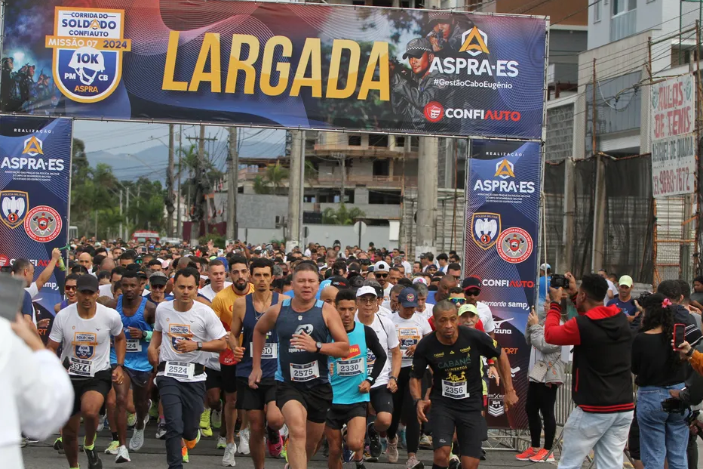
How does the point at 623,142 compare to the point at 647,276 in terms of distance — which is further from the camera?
the point at 623,142

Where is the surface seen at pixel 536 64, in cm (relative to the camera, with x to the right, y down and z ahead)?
(235, -215, 1314)

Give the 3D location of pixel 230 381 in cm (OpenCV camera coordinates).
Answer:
(-130, 158, 1111)

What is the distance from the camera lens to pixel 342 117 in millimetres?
12922

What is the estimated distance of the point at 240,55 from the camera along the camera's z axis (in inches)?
503

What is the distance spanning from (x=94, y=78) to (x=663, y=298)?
749 centimetres

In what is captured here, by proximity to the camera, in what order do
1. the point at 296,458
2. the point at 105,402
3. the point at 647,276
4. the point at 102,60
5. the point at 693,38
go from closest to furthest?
the point at 296,458, the point at 105,402, the point at 102,60, the point at 647,276, the point at 693,38

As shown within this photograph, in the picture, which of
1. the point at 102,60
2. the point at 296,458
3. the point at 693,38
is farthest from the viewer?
the point at 693,38

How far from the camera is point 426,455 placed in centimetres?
1207

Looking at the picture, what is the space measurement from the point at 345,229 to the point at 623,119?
26.9 m

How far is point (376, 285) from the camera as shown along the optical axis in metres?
11.9

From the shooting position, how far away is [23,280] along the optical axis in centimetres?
318

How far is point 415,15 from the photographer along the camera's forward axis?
13.1m

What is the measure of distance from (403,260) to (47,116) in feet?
46.8

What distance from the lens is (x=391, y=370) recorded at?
33.7 ft

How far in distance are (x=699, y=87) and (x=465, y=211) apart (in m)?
7.93

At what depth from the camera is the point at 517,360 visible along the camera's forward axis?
1263 cm

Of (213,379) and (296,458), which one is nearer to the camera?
(296,458)

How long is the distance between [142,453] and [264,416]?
2273 millimetres

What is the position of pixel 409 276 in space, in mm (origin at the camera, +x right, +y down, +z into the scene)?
(1207, 868, 21659)

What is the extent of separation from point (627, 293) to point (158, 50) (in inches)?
299

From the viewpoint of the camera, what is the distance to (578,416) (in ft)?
24.6

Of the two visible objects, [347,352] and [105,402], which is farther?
[105,402]
